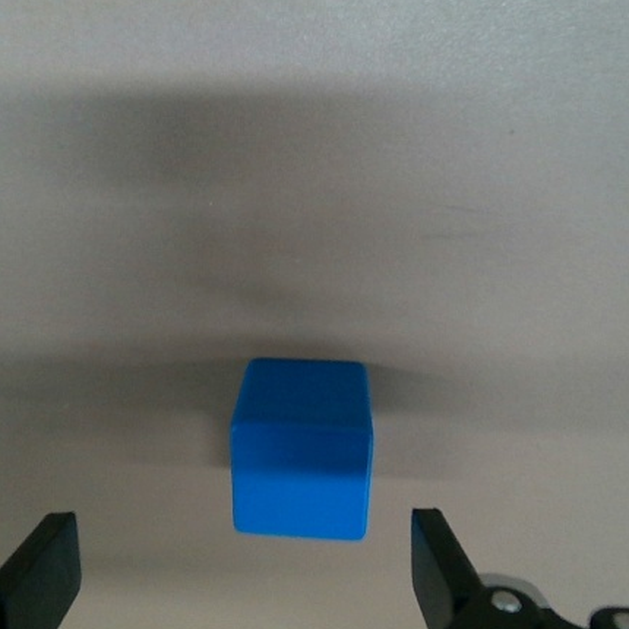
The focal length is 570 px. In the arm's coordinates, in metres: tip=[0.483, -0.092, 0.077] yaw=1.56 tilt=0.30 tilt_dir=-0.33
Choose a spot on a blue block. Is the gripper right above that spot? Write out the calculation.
Blue block: at (300, 426)
Where the gripper would land: (261, 442)
Offset right in the picture ≈ 0.014 m
Offset up in the picture ≈ 0.006 m
Picture right, in the arm's axes = (cos(yaw), sin(yaw)) = (cos(1.56), sin(1.56)) = (0.011, 1.000)
Picture up, in the arm's axes = (-sin(yaw), cos(yaw)) = (-1.000, 0.011)
Move = offset right × picture right + offset up × picture up = 0.014 × (0.011, 1.000) + 0.006 × (-1.000, 0.011) = (-0.006, 0.014) m
Goal = tip + move = (0.483, -0.092) + (-0.006, 0.014) = (0.477, -0.078) m
Length of the move = √((-0.006)² + 0.014²) = 0.015 m
Lined up (within 0.02 m)? 0.015 < 0.02, so yes
